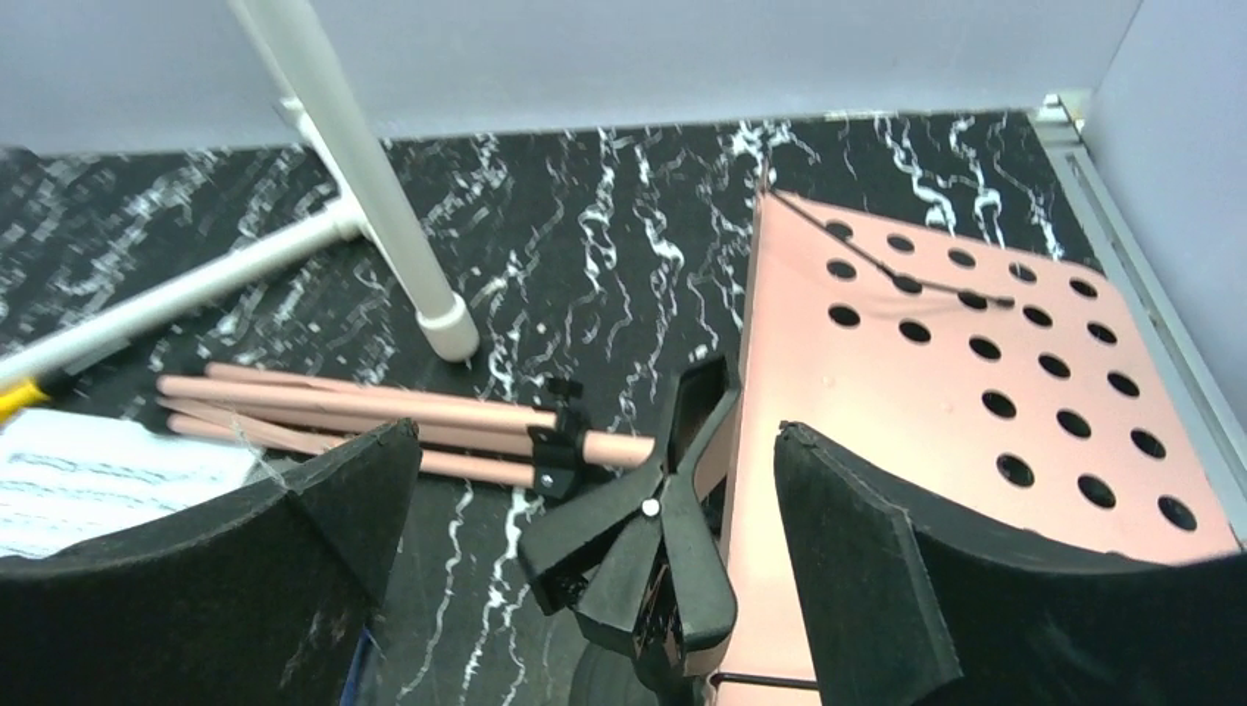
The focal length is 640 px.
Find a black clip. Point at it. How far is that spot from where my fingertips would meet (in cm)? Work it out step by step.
Where the fingertips would meet: pixel (590, 435), depth ≈ 14.9 cm
Black clip: pixel (561, 464), depth ≈ 37.9 cm
Forward = object depth − fingertip depth = 37.9 − 14.9 = 23.0 cm
Right of the fingertips ≈ -3.0 cm
Down from the fingertips ≈ 4.4 cm
Total distance = √(forward² + right² + down²) = √(23.0² + (-3.0)² + 4.4²) = 23.6 cm
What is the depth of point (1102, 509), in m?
0.311
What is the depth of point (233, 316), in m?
0.529
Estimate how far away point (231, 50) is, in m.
0.626
